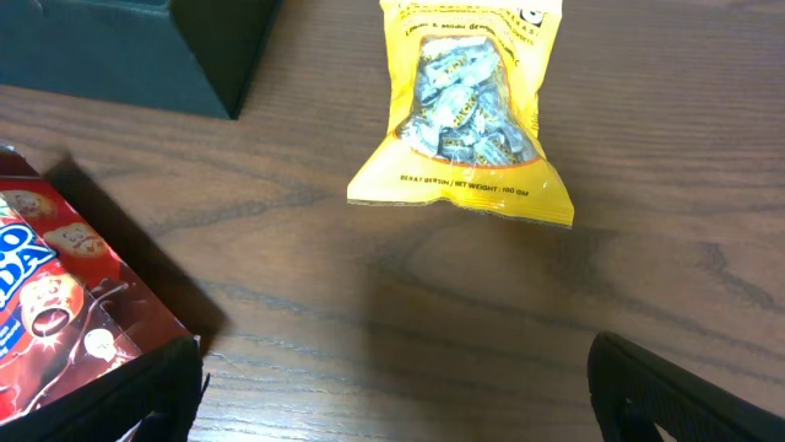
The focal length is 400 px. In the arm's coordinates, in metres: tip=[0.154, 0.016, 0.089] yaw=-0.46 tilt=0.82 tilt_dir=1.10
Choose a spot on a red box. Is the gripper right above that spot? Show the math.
Red box: pixel (55, 306)
Spot straight below the gripper: (386, 374)
Offset right in the image ≈ -0.131 m
Offset up in the image ≈ 0.023 m
Image right, in the arm's axes = (cos(yaw), sin(yaw)) = (cos(-0.46), sin(-0.46)) = (0.896, -0.444)
Image up, in the arm's axes = (-sin(yaw), cos(yaw)) = (0.444, 0.896)
Move = offset right × image right + offset up × image up = -0.131 × (0.896, -0.444) + 0.023 × (0.444, 0.896) = (-0.107, 0.079) m
Target = tip + move = (0.154, 0.016) + (-0.107, 0.079) = (0.047, 0.095) m
Length of the move = √((-0.107)² + 0.079²) = 0.133 m
Lined up (within 0.02 m)? 0.133 ≥ 0.02, so no
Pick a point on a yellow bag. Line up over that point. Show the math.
Yellow bag: pixel (467, 117)
Spot straight below the gripper: (386, 374)
Offset right in the image ≈ 0.041 m
Offset up in the image ≈ 0.121 m
Image right, in the arm's axes = (cos(yaw), sin(yaw)) = (cos(-0.46), sin(-0.46)) = (0.896, -0.444)
Image up, in the arm's axes = (-sin(yaw), cos(yaw)) = (0.444, 0.896)
Move = offset right × image right + offset up × image up = 0.041 × (0.896, -0.444) + 0.121 × (0.444, 0.896) = (0.090, 0.090) m
Target = tip + move = (0.154, 0.016) + (0.090, 0.090) = (0.244, 0.106) m
Length of the move = √(0.090² + 0.090²) = 0.127 m
Lined up already (within 0.02 m)? 0.127 ≥ 0.02, so no
